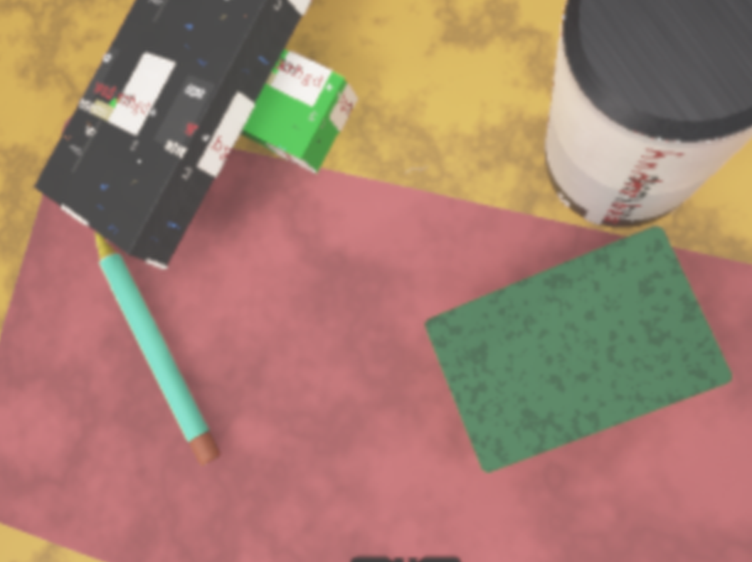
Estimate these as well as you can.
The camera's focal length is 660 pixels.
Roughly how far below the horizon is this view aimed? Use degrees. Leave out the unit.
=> 76
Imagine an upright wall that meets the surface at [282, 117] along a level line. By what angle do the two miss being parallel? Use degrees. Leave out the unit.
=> 90
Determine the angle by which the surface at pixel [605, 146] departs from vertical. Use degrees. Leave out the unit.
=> 0
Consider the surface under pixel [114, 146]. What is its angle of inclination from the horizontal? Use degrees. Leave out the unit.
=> 23
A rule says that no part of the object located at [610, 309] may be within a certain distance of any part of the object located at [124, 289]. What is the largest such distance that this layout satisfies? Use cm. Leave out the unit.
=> 11.2
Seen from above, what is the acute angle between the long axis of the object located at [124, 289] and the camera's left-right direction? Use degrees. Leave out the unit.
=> 60
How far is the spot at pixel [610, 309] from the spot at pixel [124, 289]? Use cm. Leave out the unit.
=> 21.9
